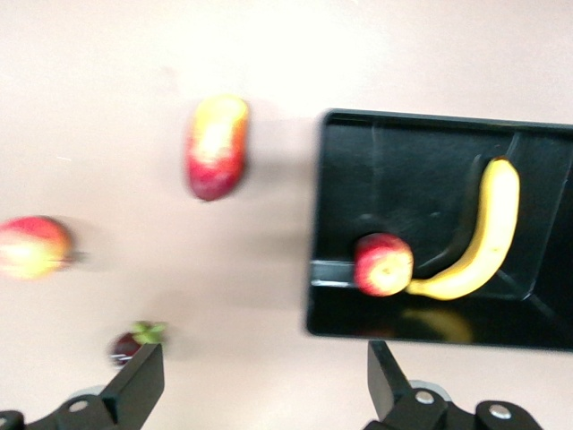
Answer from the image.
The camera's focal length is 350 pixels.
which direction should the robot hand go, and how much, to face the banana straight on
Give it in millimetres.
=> Right by 243 mm and up by 24 mm.
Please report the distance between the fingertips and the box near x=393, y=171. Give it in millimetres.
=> 313 mm.
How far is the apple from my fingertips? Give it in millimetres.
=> 263 mm.
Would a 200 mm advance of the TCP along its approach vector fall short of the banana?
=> Yes.
